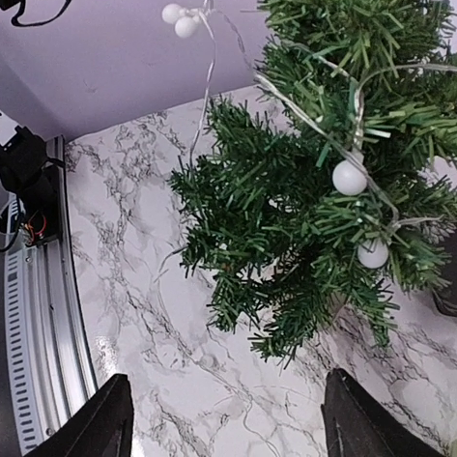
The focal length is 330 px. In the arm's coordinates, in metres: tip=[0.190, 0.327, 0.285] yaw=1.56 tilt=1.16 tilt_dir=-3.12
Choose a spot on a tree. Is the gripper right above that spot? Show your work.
Tree: pixel (279, 237)
Where the gripper would land: (244, 439)
Error right in the picture ≈ 0.027 m
Error up in the picture ≈ 0.096 m
Picture right, in the arm's axes = (cos(yaw), sin(yaw)) = (cos(1.56), sin(1.56)) = (0.011, 1.000)
Picture up, in the arm's axes = (-sin(yaw), cos(yaw)) = (-1.000, 0.011)
Move = error right * picture right + error up * picture up = 0.027 * (0.011, 1.000) + 0.096 * (-1.000, 0.011) = (-0.096, 0.028) m
Target = tip + move = (0.190, 0.327) + (-0.096, 0.028) = (0.094, 0.355) m
Distance to move = sqrt((-0.096)^2 + 0.028^2) = 0.100 m
Lined up (within 0.02 m)? 0.100 >= 0.02, so no
